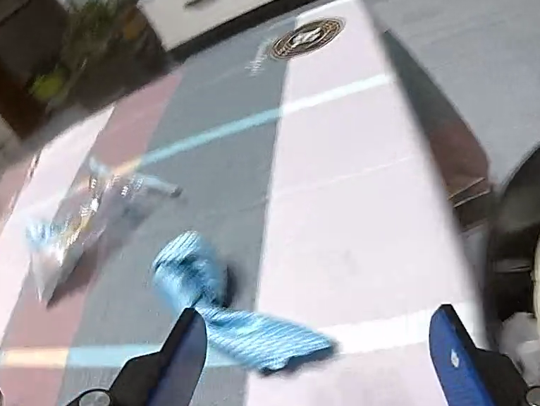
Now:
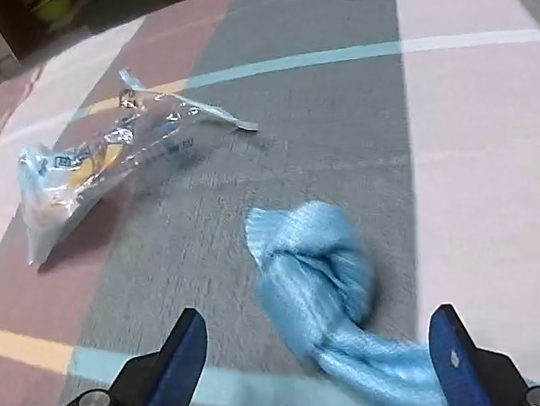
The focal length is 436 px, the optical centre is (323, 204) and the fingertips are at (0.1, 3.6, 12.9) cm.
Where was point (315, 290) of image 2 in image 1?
[180, 283]
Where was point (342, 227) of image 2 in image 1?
[199, 244]
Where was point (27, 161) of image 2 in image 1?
[31, 230]
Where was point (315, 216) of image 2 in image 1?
[184, 239]
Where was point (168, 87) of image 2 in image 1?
[127, 165]
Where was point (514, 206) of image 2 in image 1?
[332, 219]
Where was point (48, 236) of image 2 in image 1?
[50, 280]
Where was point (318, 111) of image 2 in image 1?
[219, 172]
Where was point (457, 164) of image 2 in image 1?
[301, 195]
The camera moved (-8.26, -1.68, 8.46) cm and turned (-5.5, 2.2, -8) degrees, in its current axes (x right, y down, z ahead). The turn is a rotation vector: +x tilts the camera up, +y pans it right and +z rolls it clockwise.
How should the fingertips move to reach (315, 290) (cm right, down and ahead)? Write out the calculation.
Same point in image 1: (180, 283)
Lens distortion: small
With the camera's turn undone = (180, 283) rotated by (5.5, -2.2, 8) degrees = (156, 220)
Disparity in x = 156 - 315 = -159 px
Pixels from centre = 156 - 323 = -167 px
Depth = (focal length * move right - pixels from centre * move ahead) / disparity = (436 * (-8.26) - (-167) * 8.46) / (-159) = (-3601.36 - (-1412.82)) / (-159) = -2188.54 / (-159) = 13.8 cm
Right of the camera = (x - centre x) * depth / focal length = (315 - 323) * 13.8 / 436 = -0.3 cm
Down from the camera = (y - centre y) * depth / focal length = (290 - 204) * 13.8 / 436 = 2.7 cm
Offset = (right, down, depth) - fingertips = (-0.3, 2.7, 13.8) - (0.1, 3.6, 12.9) = (-0.4, -0.9, 0.9) cm
If I closed now, would that point be between the fingertips? maybe
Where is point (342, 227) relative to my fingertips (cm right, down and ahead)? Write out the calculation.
Same point in image 1: (199, 244)
Lens distortion: small
With the camera's turn undone = (199, 244) rotated by (5.5, -2.2, 8) degrees = (180, 183)
Disparity in x = 180 - 342 = -162 px
Pixels from centre = 180 - 323 = -143 px
Depth = (focal length * move right - pixels from centre * move ahead) / disparity = (436 * (-8.26) - (-143) * 8.46) / (-162) = (-3601.36 - (-1209.78)) / (-162) = -2391.58 / (-162) = 14.8 cm
Right of the camera = (x - centre x) * depth / focal length = (342 - 323) * 14.8 / 436 = 0.6 cm
Down from the camera = (y - centre y) * depth / focal length = (227 - 204) * 14.8 / 436 = 0.8 cm
Offset = (right, down, depth) - fingertips = (0.6, 0.8, 14.8) - (0.1, 3.6, 12.9) = (0.5, -2.8, 1.9) cm
If I closed now, would that point be between the fingertips? no
